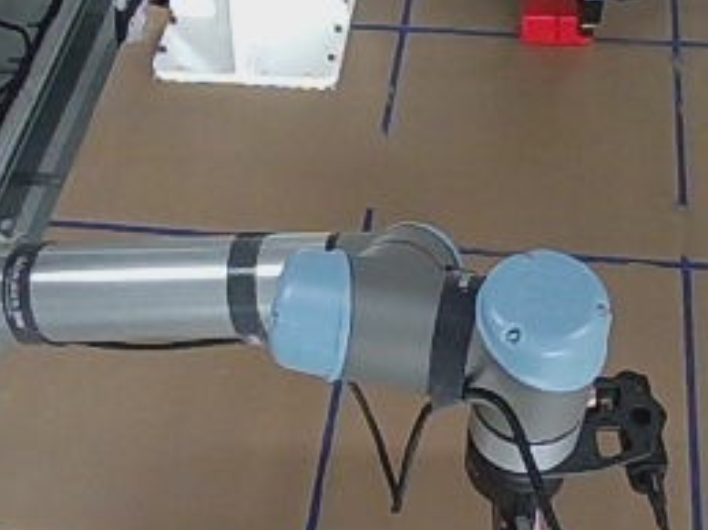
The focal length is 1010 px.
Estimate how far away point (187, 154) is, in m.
1.344
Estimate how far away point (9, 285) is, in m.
0.714
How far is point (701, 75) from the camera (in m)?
1.434
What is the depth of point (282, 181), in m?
1.312
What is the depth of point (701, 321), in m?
1.191
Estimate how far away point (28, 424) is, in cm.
111.4
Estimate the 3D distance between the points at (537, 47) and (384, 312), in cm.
96.2
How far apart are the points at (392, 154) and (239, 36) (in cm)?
27.3
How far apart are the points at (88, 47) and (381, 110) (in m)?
1.593
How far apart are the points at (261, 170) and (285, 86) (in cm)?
15.2
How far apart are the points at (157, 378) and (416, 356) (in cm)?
67.1
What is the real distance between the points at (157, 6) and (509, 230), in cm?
63.7
